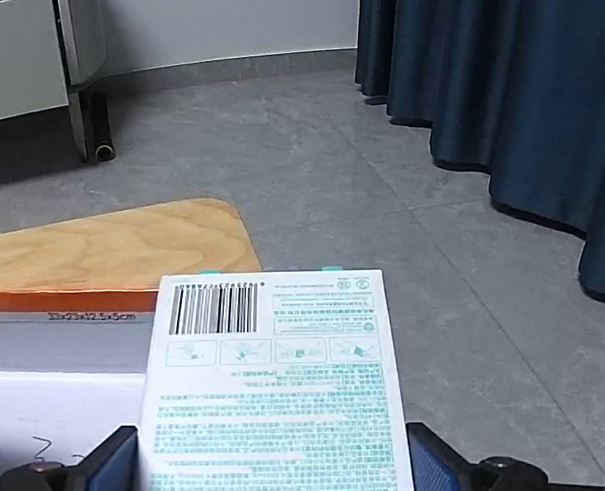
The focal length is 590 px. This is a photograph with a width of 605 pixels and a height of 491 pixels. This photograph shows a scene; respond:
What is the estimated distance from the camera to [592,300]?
2.900ft

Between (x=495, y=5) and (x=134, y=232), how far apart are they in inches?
36.13

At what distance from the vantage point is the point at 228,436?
128 millimetres

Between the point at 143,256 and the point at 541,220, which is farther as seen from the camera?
the point at 541,220

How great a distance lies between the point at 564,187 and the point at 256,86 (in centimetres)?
88.9

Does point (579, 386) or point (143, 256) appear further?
point (579, 386)

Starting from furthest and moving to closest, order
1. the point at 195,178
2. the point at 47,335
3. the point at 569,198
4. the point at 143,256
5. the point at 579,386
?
the point at 195,178 → the point at 569,198 → the point at 579,386 → the point at 143,256 → the point at 47,335

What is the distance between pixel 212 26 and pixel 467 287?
39.19 inches

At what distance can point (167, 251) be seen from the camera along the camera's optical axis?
33.5 cm

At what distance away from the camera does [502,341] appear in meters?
0.82

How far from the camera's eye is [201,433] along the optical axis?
0.13 meters

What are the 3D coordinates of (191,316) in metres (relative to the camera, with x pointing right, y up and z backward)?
(-0.029, -0.019, -0.155)

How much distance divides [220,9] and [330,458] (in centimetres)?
151.4

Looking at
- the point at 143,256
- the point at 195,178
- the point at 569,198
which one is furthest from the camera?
the point at 195,178

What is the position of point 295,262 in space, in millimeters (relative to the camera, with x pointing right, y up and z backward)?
(-11, -28, -960)

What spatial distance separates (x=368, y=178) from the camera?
118.9 cm

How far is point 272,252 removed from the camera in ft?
3.22

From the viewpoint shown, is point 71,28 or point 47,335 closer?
point 47,335

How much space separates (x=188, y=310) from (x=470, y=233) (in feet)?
3.08

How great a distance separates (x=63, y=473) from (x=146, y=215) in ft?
0.93

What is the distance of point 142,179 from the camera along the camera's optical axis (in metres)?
1.18

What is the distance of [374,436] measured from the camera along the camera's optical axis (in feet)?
0.42

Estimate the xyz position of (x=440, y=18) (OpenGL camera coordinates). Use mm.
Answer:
(296, 488, -1180)
